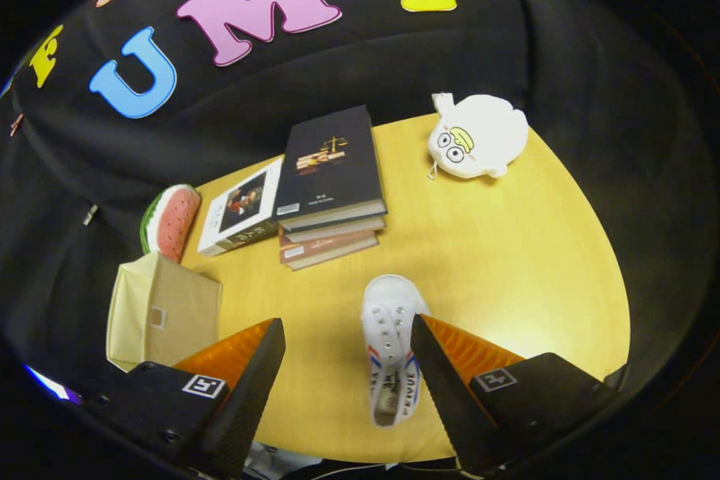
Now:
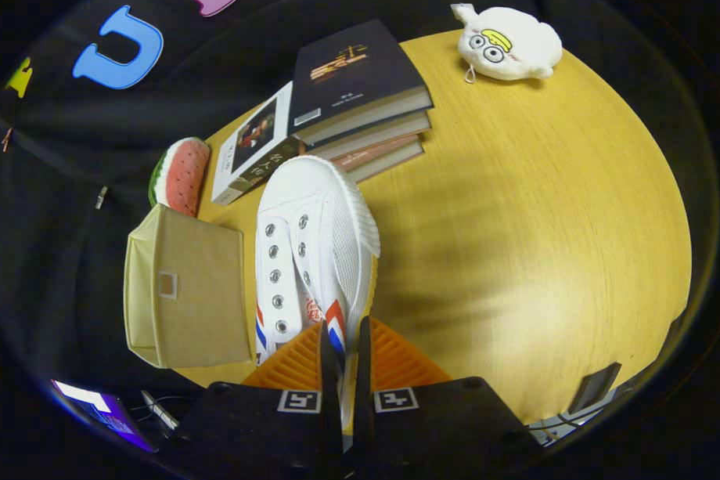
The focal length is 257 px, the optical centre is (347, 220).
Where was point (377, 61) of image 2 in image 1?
[351, 164]
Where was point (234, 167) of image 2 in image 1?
[222, 228]
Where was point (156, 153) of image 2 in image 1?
[150, 189]
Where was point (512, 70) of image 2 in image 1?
[469, 170]
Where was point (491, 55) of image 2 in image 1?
[452, 155]
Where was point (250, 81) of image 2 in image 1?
[245, 137]
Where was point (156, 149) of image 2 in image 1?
[151, 184]
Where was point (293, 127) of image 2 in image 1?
[277, 213]
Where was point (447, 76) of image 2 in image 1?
[414, 168]
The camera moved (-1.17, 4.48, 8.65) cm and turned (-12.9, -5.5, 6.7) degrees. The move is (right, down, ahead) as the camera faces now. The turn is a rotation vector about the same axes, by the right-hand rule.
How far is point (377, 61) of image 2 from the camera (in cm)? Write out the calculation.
Same point in image 1: (351, 164)
Lens distortion: too large to triangulate
Estimated depth: about 26.3 cm
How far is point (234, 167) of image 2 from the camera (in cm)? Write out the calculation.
Same point in image 1: (222, 228)
Lens distortion: too large to triangulate
Estimated depth: about 45.4 cm
